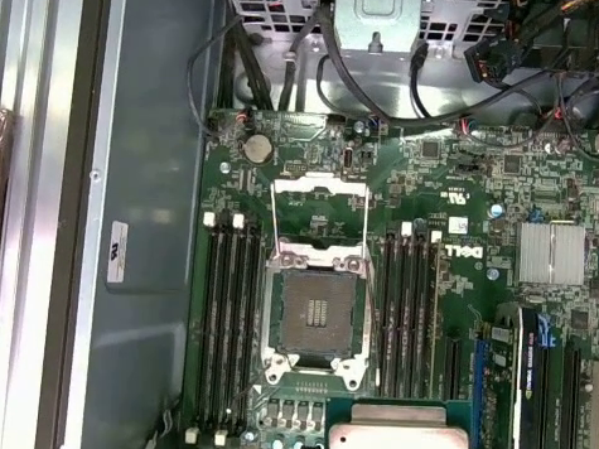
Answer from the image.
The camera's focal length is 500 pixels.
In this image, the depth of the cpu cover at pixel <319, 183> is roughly 12.2 inches.
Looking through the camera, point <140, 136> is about 10.4 inches away.
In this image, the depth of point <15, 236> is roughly 15.9 inches.
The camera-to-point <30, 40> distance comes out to 16.4 inches.
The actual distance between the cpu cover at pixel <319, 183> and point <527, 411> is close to 7.0 inches.
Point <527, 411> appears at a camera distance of 10.3 inches.
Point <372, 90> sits 14.9 inches from the camera.
